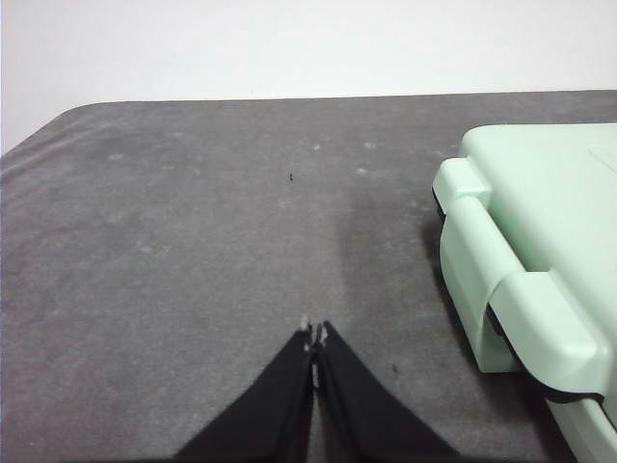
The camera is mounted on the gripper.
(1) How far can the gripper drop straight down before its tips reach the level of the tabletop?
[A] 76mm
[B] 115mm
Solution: B
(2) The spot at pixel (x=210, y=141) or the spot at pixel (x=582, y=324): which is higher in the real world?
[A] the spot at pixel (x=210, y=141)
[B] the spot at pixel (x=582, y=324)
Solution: B
